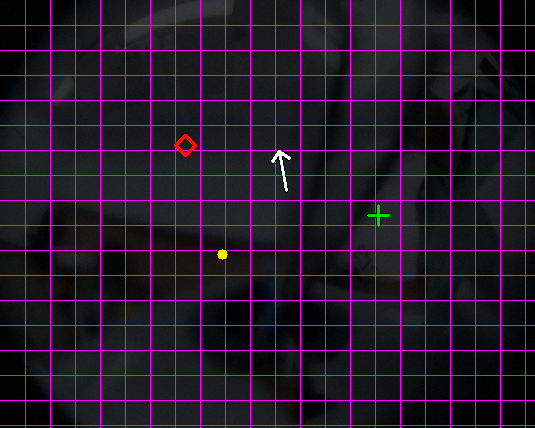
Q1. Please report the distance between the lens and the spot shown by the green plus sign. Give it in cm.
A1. 151

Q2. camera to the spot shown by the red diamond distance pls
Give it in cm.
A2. 134

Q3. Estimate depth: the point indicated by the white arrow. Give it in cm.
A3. 157

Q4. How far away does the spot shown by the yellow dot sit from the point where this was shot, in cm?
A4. 118

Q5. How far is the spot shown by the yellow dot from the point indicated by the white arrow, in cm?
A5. 142

